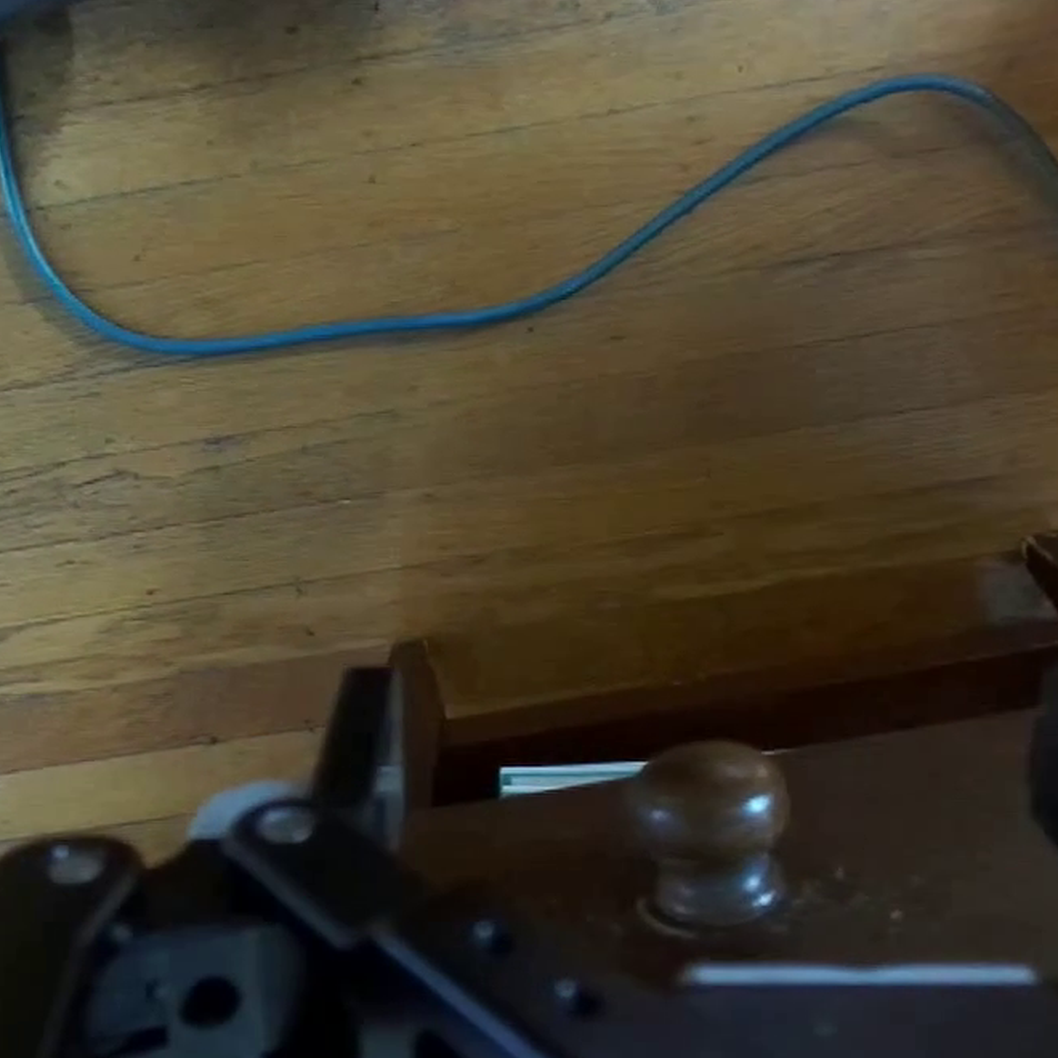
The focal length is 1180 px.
Can I get the width of the knob?
A: 2 inches
B: 1 inch
B
